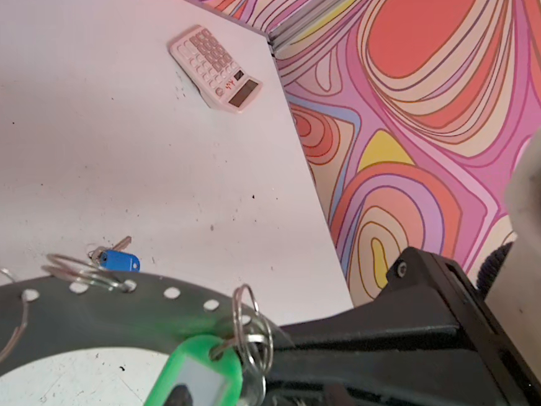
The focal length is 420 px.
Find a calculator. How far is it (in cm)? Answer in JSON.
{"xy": [227, 87], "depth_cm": 67.7}
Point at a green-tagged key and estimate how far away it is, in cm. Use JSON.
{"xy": [211, 376], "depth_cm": 11.4}
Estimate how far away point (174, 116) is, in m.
0.596
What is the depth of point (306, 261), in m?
0.717
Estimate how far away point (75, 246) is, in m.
0.418
